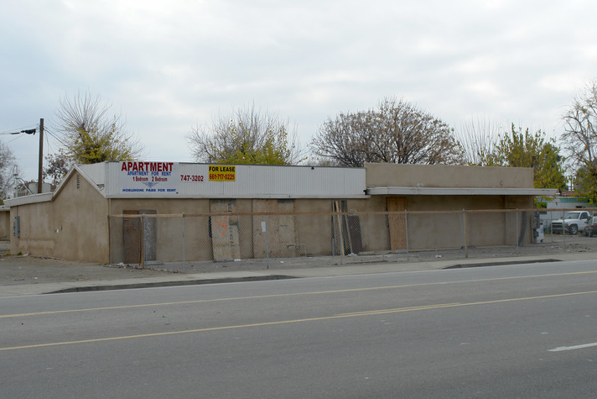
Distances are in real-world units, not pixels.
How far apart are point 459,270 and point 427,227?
32.7ft

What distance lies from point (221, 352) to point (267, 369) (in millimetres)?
1068

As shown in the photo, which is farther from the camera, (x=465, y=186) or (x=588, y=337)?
(x=465, y=186)

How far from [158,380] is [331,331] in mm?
3305

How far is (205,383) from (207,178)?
19703mm

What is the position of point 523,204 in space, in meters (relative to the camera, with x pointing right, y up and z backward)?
(11.05, -0.25, -34.24)

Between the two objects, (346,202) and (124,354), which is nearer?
(124,354)

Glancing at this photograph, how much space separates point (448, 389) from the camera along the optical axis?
21.8 ft

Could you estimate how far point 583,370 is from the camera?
292 inches

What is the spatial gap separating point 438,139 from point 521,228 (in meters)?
18.4

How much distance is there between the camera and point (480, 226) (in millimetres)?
32664

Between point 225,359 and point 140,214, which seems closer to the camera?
point 225,359

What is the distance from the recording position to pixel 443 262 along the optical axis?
77.9ft

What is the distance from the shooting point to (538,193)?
3287 centimetres

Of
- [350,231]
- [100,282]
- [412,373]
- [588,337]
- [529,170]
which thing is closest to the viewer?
[412,373]

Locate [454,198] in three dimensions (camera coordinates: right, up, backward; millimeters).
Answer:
(7134, 35, -31801)

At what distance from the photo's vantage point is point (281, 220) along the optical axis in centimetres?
2742

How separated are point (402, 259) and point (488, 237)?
920 centimetres

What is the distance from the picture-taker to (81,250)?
87.1 feet

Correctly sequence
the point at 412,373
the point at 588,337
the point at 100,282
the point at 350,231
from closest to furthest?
1. the point at 412,373
2. the point at 588,337
3. the point at 100,282
4. the point at 350,231

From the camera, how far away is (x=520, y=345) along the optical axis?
865 cm

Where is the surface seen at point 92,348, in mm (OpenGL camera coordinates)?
(-2580, -1861, -8711)

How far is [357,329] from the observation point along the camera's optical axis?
984 centimetres
